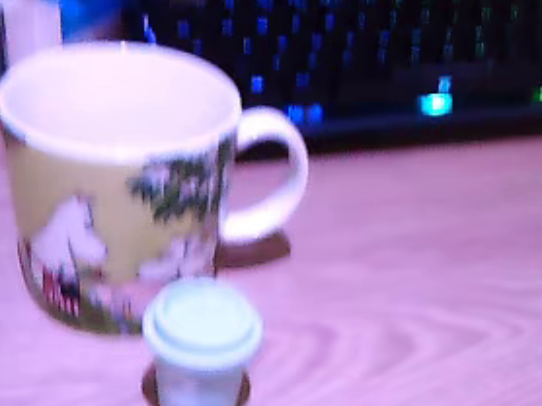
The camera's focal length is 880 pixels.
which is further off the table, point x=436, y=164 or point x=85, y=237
point x=85, y=237
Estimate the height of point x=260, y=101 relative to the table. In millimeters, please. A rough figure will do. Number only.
31
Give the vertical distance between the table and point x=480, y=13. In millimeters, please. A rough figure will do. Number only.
43
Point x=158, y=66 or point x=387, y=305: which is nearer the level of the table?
point x=387, y=305
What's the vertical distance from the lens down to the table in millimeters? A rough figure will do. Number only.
211
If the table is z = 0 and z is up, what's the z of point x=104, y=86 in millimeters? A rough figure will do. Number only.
66
